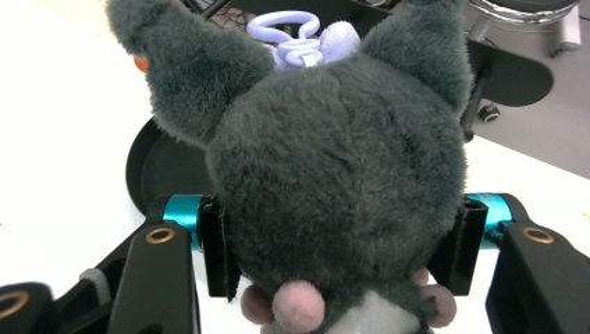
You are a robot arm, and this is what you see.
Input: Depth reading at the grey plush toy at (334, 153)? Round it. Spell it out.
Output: Five centimetres.
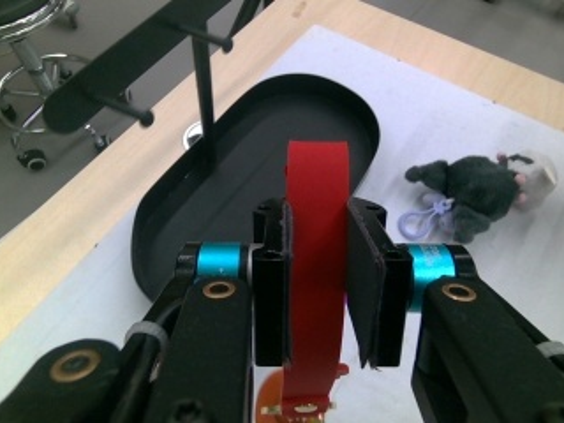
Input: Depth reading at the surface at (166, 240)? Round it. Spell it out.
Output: Thirty-five centimetres.
